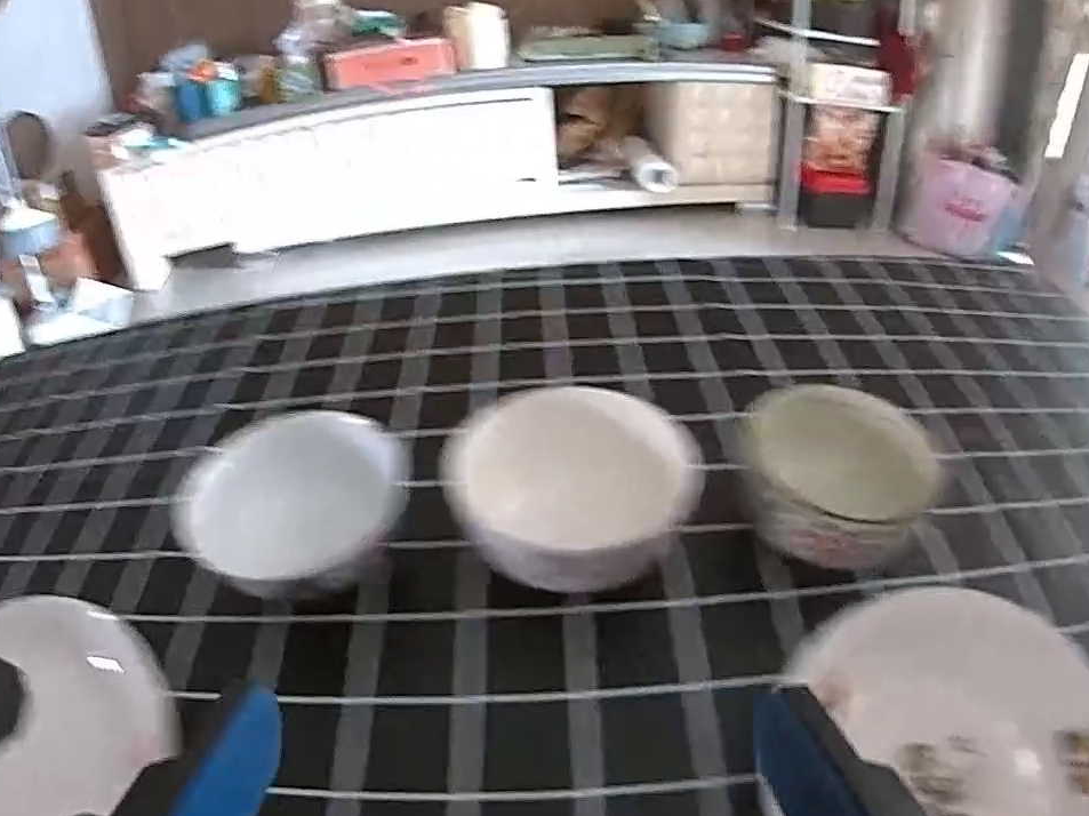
the cream bowl located at x=569, y=485 width - 4.6 inches
3D distance between the cream bowl located at x=569, y=485 and the white plate located at x=99, y=717 - 10.6 inches
estimated depth of the white plate located at x=99, y=717 - 11.3 inches
the cream bowl located at x=569, y=485 camera distance - 14.3 inches
